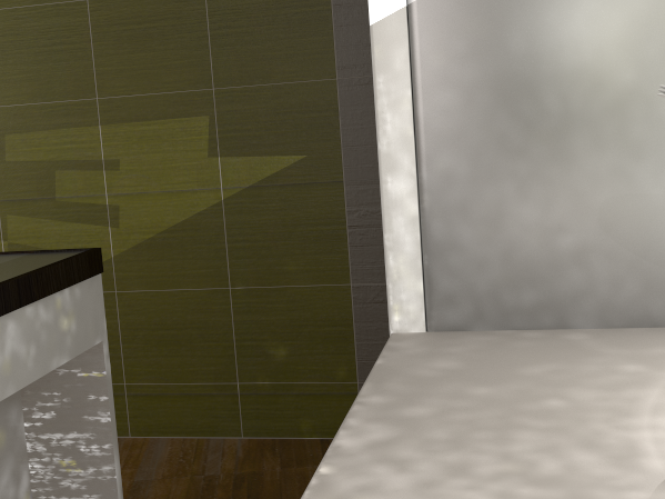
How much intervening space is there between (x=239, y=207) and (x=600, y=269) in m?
2.93

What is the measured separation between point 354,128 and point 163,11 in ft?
3.07

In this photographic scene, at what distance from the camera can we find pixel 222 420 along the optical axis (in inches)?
168

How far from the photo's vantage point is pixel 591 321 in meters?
1.29

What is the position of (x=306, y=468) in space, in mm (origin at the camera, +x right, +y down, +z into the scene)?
(-101, 853, 3863)

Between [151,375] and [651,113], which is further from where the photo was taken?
[151,375]

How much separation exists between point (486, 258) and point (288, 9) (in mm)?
2837

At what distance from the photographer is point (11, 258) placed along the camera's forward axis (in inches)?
79.7

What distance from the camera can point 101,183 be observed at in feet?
13.8

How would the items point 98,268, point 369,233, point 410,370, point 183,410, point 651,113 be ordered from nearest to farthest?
1. point 410,370
2. point 651,113
3. point 98,268
4. point 369,233
5. point 183,410

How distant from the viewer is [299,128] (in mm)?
4002

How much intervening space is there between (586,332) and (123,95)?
3.19 meters

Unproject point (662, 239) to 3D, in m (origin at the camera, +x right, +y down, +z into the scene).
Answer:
(0.41, -0.01, 1.25)

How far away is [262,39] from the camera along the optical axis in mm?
3974

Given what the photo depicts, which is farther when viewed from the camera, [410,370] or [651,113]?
[651,113]

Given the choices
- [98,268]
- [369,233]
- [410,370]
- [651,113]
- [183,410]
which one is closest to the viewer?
[410,370]

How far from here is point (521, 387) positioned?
1.06 metres

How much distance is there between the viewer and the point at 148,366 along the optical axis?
429cm

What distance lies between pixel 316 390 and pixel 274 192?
85 centimetres

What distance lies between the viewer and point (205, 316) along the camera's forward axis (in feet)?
13.8

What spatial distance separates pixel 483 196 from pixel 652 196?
0.21m

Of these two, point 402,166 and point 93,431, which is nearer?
point 402,166

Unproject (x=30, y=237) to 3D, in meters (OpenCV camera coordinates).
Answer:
(-1.34, -0.05, 4.30)
